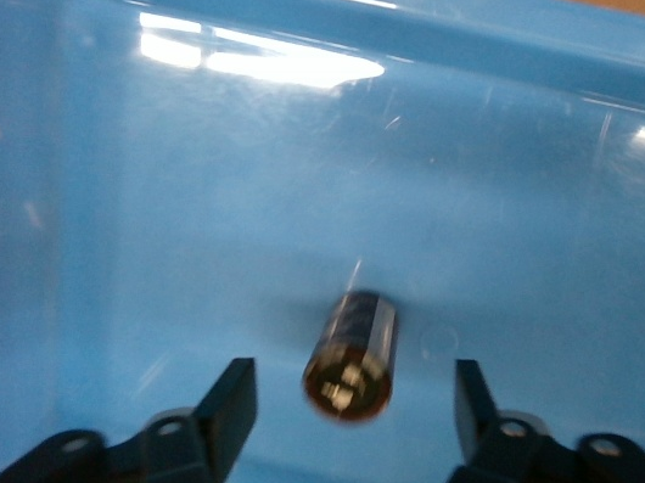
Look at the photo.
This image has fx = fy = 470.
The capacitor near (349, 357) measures 3 cm across.
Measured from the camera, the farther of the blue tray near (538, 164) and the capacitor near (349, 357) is the blue tray.
